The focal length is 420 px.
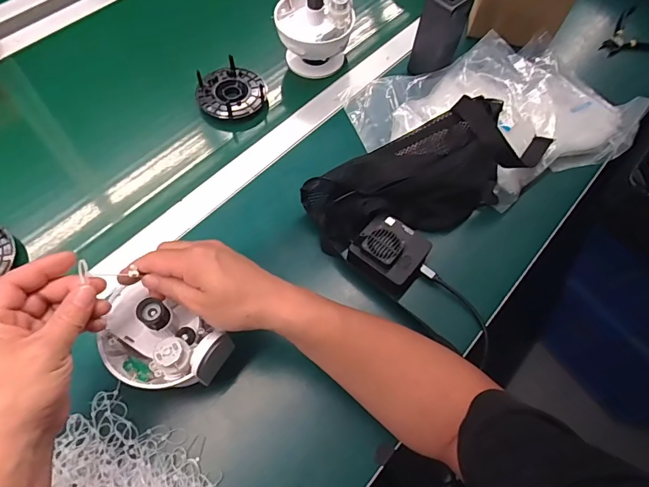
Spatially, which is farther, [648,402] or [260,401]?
[648,402]

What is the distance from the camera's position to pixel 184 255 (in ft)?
1.168

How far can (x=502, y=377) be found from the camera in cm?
123.4

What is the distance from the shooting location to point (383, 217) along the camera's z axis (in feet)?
1.670

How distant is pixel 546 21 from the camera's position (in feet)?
1.977

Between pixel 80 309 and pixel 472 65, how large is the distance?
58.6 cm

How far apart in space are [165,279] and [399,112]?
379 millimetres

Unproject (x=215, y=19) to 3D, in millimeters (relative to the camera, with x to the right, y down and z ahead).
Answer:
(-223, -457, 868)

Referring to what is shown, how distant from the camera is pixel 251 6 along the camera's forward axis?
0.875 m

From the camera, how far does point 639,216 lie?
0.641 meters

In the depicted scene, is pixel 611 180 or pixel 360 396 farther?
pixel 611 180

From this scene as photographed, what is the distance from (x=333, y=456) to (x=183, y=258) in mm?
245

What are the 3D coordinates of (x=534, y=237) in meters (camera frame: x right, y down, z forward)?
(0.245, -0.007, 0.496)

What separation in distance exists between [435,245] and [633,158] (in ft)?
0.961

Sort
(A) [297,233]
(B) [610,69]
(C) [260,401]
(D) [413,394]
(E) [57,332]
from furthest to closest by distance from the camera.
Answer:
(B) [610,69], (A) [297,233], (C) [260,401], (D) [413,394], (E) [57,332]

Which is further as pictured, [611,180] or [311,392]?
[611,180]

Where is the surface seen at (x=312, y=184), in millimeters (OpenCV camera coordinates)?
(-14, -68, 496)

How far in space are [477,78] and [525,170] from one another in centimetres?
15.8

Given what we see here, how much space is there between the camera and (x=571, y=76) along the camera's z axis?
60.9 cm

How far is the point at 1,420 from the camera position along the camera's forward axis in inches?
10.82

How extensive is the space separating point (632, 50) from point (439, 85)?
266 mm

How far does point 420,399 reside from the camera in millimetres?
376

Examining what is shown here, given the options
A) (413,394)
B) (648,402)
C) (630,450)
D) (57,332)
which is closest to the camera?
(57,332)
